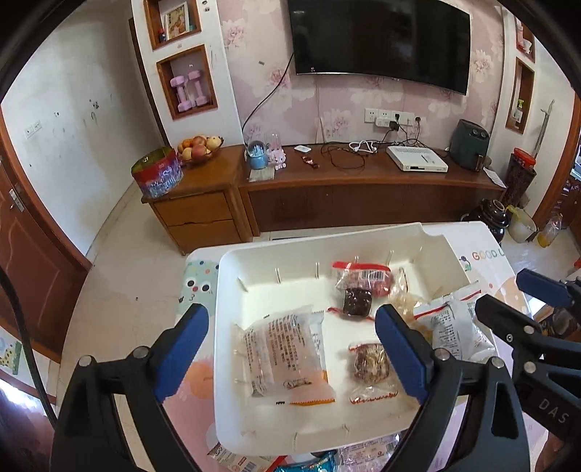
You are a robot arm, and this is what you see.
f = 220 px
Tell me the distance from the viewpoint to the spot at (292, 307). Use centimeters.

31.5 centimeters

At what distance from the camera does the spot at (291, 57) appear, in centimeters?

84.8 centimeters

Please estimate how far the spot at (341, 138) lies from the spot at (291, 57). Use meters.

0.587 meters

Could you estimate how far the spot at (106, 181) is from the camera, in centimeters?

153.9 centimeters

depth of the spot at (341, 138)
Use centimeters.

123.1 centimeters

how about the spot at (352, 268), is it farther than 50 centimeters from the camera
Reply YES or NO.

NO

